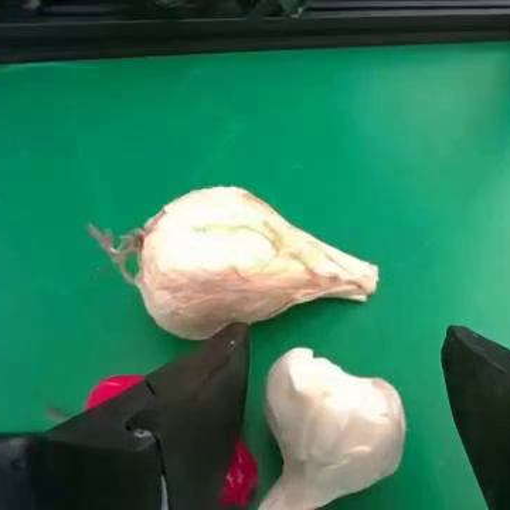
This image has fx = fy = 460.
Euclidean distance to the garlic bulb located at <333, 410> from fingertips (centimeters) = 1.9
